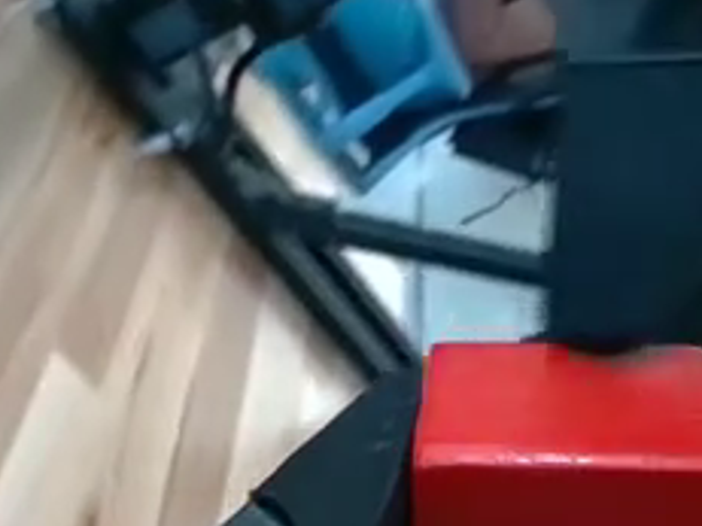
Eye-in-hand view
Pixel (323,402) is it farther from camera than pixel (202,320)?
Yep

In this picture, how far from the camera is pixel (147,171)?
Looks like 61.2 cm.

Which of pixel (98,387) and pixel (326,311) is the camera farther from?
Looks like pixel (326,311).

